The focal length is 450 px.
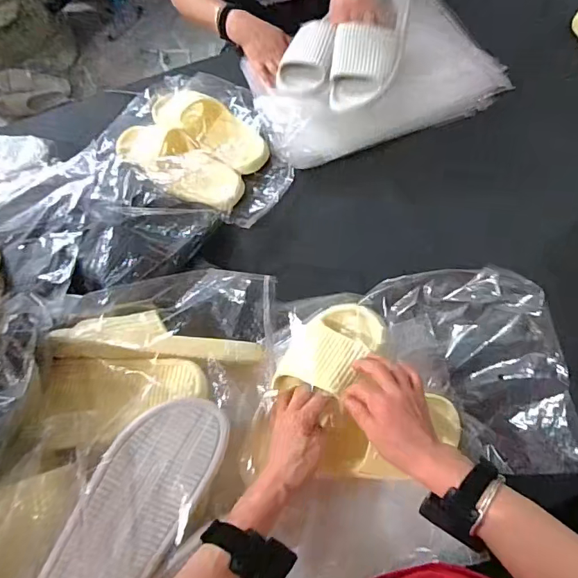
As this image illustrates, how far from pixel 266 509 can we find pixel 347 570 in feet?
0.567

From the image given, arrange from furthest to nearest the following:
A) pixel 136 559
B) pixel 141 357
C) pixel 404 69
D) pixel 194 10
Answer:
1. pixel 194 10
2. pixel 404 69
3. pixel 141 357
4. pixel 136 559

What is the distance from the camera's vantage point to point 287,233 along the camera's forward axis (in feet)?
2.531

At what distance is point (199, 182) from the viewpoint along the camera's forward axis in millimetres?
778

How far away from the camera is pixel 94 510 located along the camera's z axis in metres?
0.488

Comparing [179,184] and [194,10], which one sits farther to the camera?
[194,10]

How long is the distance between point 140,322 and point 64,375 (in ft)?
0.366

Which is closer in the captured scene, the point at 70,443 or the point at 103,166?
the point at 70,443

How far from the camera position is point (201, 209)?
2.522 ft

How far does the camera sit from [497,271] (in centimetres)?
51.1

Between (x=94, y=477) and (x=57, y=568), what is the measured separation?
8.1 centimetres

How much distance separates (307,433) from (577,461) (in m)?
0.313

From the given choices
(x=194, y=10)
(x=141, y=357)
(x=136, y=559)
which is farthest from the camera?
(x=194, y=10)

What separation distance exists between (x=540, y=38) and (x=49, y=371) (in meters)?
1.095

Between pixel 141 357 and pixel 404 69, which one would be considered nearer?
pixel 141 357

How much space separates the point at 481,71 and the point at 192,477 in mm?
814

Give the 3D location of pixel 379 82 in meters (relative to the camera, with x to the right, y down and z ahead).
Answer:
(0.154, -0.340, 0.722)

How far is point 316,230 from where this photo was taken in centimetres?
77.2

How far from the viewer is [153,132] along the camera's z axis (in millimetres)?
872

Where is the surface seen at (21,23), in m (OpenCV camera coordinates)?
(-0.991, -1.010, 1.861)

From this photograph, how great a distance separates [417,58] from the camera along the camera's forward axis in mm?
777

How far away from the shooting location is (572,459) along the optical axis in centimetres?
48.4

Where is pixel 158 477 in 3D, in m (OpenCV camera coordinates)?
(-0.131, 0.196, 0.503)
